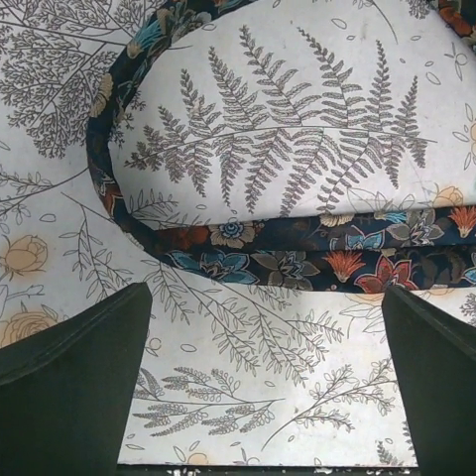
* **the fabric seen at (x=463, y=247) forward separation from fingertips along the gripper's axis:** 7.0 cm
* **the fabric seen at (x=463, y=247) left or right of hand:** right
